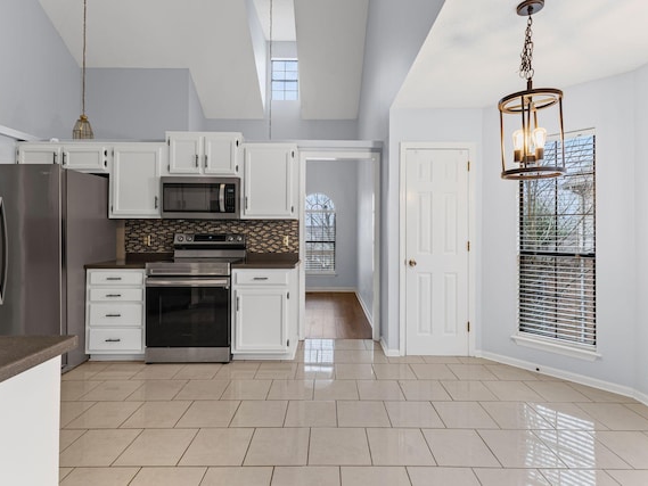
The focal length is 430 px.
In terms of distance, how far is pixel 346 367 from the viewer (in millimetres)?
3842

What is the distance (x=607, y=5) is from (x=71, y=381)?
441cm

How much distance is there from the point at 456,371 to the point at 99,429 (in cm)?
272

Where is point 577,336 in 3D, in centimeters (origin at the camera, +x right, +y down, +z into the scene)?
(207, 76, 342)

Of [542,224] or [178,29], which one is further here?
[178,29]

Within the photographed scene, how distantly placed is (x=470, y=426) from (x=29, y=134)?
513cm

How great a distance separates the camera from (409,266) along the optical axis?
4.15 meters

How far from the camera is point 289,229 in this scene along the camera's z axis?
15.2 feet

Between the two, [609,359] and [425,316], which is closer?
[609,359]

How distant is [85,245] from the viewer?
13.0 feet

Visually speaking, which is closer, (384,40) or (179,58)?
(384,40)

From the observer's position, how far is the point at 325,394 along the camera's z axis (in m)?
3.16

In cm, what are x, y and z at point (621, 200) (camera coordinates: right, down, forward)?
(225, -32, 317)

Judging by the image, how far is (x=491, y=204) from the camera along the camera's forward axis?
157 inches

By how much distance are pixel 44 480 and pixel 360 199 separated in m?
7.10

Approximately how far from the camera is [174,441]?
8.08 feet

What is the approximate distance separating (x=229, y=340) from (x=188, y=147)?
191 centimetres

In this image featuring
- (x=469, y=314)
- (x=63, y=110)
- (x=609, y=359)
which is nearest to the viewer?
(x=609, y=359)

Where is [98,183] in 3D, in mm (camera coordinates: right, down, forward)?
(-2158, -567, 4155)

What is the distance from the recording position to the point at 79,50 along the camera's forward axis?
19.5ft

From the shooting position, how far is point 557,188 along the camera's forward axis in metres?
3.54

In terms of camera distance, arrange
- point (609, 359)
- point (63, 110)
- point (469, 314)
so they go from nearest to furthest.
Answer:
point (609, 359) < point (469, 314) < point (63, 110)

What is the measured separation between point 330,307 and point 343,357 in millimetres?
2965
